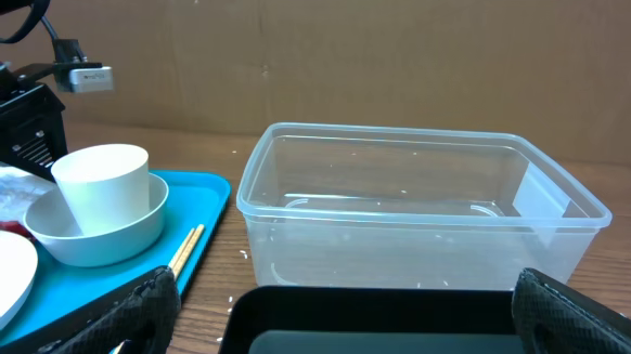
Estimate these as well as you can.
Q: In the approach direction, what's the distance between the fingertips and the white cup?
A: 23.2 cm
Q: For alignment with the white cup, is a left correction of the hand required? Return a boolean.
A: True
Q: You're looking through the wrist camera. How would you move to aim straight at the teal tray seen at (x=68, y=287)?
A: 24.3 cm left; 16.0 cm down
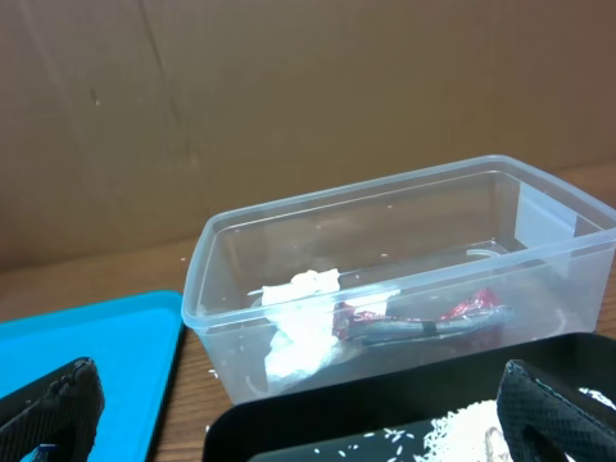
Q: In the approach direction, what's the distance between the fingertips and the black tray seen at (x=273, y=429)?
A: 12.5 cm
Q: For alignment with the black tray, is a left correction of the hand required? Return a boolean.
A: True
